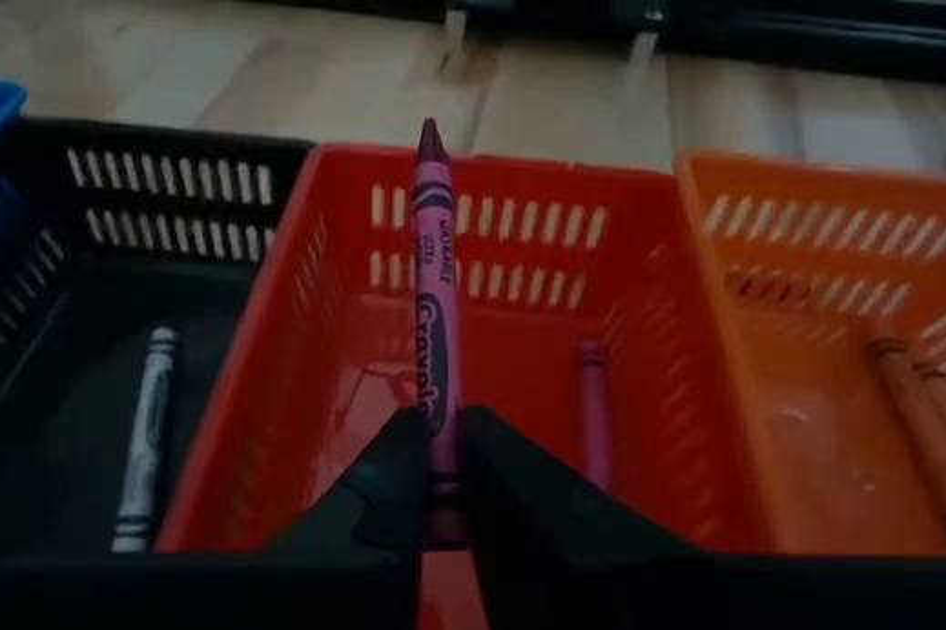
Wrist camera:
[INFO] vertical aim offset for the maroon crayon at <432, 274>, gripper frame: 2.6 cm up
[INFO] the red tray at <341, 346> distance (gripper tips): 9.7 cm
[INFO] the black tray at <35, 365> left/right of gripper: Left
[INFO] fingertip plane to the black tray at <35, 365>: 8.6 cm
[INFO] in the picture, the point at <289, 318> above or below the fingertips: Above
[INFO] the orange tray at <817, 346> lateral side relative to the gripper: Right
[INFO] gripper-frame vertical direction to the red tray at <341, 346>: Down
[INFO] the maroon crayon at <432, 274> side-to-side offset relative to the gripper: 0.2 cm to the left
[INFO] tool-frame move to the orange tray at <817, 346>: 14.0 cm to the right, 2.1 cm down, 9.4 cm forward
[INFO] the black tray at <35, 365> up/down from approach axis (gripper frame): 2.5 cm down
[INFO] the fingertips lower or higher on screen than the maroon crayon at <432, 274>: Lower
